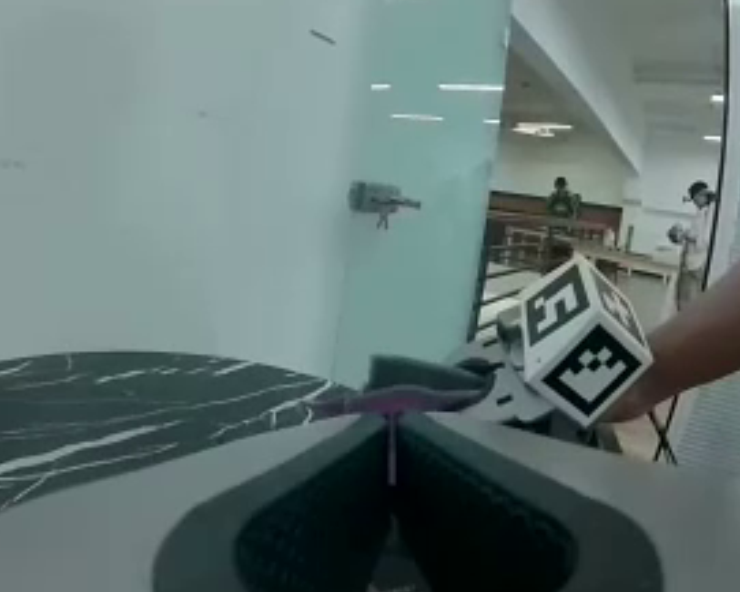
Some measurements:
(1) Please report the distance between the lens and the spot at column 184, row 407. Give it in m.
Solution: 0.554 metres.
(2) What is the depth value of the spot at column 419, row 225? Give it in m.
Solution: 1.275 metres.
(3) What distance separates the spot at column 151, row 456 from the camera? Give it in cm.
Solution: 44.7 centimetres.
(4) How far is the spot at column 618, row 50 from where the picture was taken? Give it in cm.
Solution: 217.3 centimetres.
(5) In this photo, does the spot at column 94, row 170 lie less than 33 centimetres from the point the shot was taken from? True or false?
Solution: False.
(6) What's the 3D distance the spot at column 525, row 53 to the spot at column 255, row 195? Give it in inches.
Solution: 73.6 inches.
